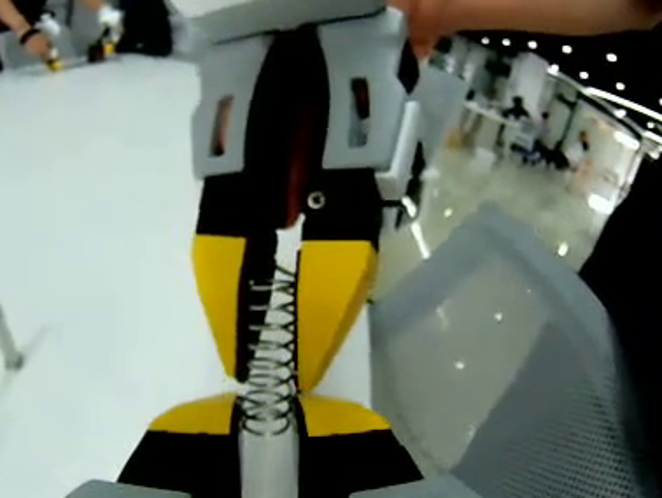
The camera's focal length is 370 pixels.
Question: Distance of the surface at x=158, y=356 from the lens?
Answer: 24.6 centimetres

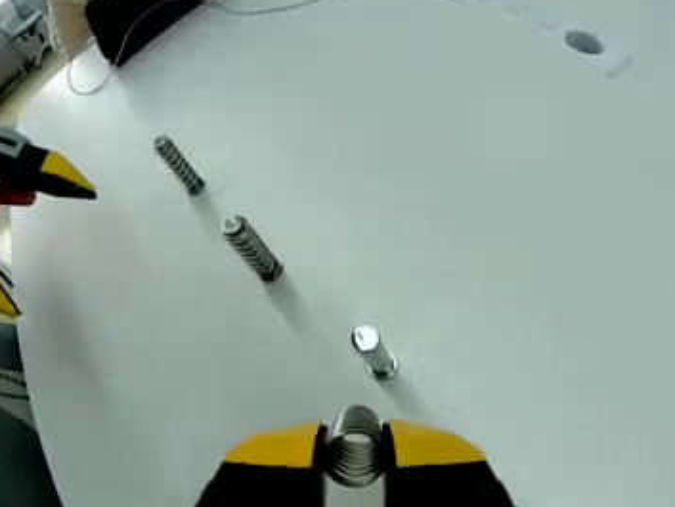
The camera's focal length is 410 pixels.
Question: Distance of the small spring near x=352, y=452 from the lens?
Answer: 9.8 centimetres

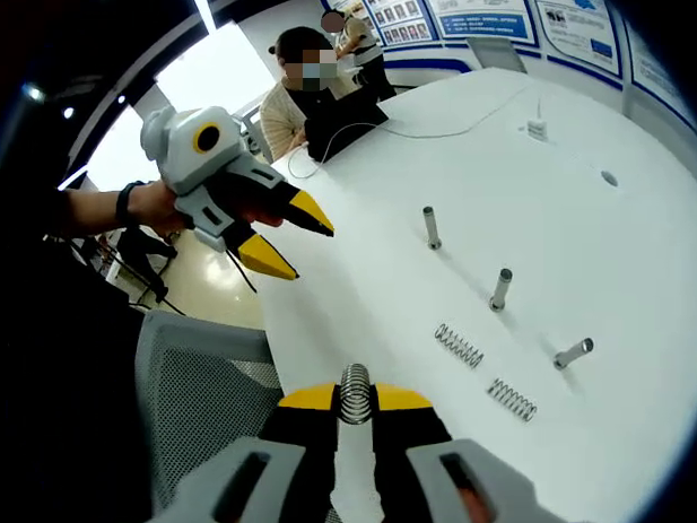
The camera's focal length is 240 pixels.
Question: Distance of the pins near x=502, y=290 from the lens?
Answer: 17.0 centimetres

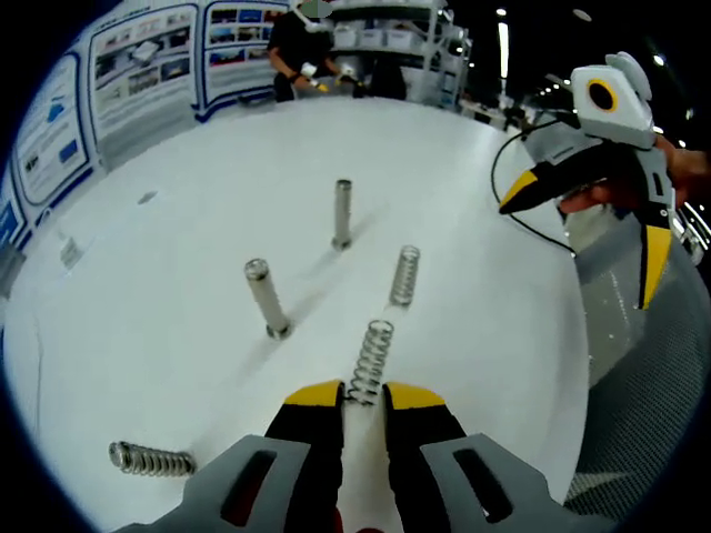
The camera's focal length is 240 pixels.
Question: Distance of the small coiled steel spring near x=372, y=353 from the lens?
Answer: 13.6 centimetres

